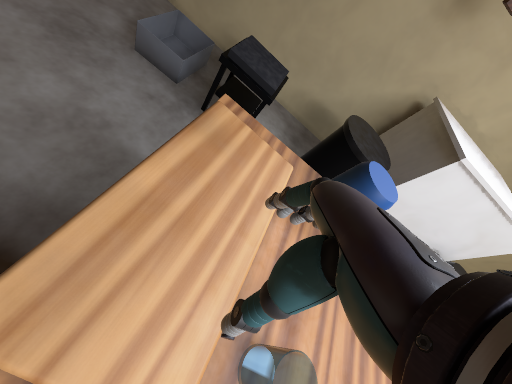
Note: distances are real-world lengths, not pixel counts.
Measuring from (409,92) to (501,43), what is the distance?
575mm

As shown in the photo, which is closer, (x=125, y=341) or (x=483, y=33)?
(x=125, y=341)

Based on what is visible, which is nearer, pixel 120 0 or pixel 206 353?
pixel 206 353

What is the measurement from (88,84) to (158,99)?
15.82 inches

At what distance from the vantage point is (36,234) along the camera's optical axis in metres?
0.891

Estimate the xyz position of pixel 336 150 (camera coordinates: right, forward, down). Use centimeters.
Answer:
(58.3, 148.4, -30.0)

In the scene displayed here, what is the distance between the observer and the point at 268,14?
6.109 ft

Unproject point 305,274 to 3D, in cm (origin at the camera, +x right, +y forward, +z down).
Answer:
(2.2, 9.3, 3.7)

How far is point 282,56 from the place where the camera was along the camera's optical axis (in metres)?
2.061

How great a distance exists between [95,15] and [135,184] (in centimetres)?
203.1

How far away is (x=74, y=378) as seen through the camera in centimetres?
20.9

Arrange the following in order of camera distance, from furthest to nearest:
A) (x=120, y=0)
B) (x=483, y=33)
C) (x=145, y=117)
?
(x=120, y=0)
(x=483, y=33)
(x=145, y=117)

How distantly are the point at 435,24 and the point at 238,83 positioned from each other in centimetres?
156.3

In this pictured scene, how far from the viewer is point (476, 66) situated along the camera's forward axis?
1638mm

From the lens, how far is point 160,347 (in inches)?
10.04

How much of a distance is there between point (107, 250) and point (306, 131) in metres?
2.497

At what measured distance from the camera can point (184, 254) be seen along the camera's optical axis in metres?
0.314

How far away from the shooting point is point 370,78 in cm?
193.7

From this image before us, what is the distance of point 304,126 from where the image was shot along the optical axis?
2.509 metres

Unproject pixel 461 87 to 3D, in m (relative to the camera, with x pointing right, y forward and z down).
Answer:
(1.762, 1.758, -0.896)

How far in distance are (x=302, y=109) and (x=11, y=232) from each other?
96.40 inches

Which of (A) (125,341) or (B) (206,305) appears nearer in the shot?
(A) (125,341)

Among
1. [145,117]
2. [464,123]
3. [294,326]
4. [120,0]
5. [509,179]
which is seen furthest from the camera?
[509,179]
